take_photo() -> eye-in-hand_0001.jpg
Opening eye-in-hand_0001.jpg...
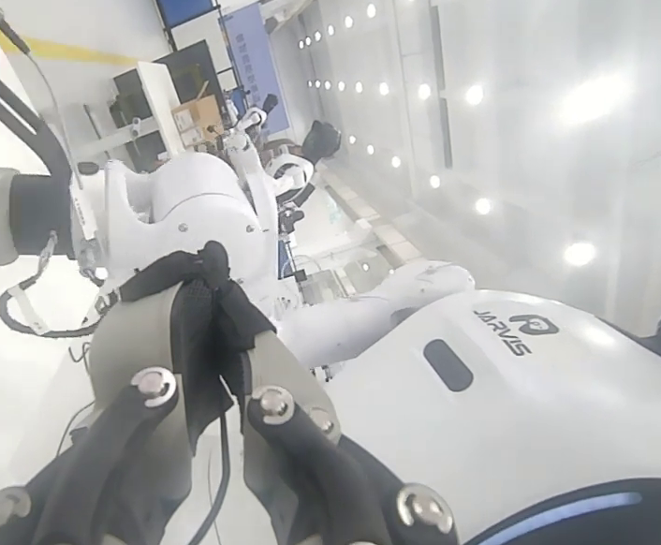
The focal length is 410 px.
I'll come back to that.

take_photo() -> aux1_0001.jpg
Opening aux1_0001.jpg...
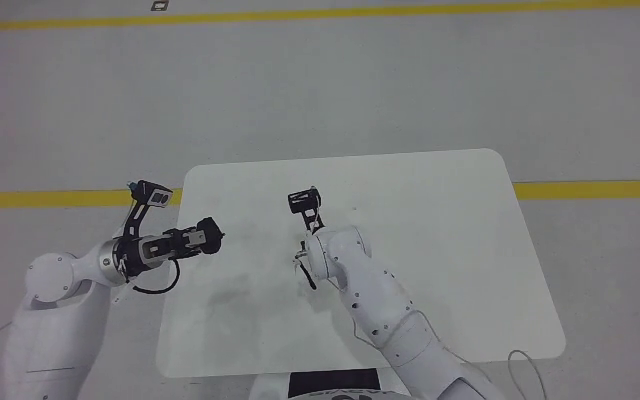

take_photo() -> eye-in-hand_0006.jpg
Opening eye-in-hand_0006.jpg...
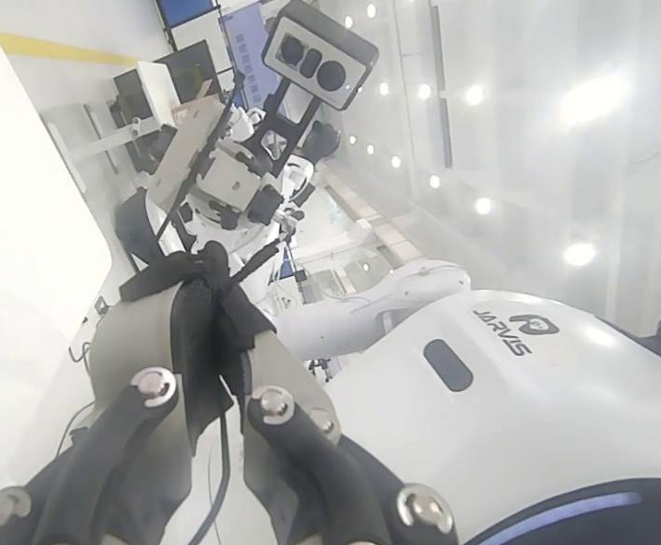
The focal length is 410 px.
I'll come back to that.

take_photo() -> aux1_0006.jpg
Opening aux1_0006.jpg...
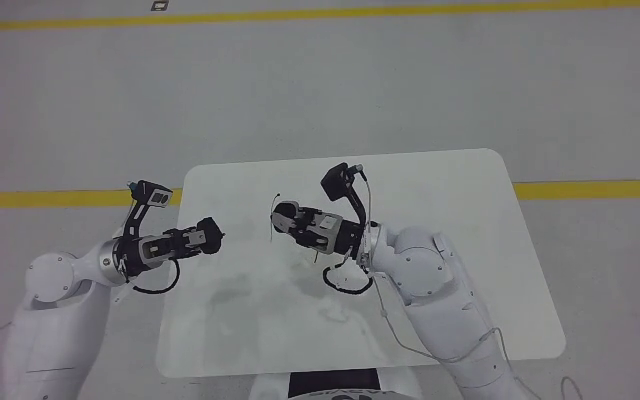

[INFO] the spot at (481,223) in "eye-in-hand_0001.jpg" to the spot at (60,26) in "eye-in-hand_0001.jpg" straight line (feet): 15.7
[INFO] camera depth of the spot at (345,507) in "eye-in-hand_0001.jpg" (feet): 0.2
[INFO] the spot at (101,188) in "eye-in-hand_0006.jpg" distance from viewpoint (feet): 7.8
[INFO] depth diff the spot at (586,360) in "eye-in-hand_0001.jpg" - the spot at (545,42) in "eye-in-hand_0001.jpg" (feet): -13.4
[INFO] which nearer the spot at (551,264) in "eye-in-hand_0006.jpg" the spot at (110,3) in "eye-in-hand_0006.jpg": spot at (110,3) in "eye-in-hand_0006.jpg"
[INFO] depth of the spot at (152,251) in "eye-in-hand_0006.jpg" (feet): 8.1
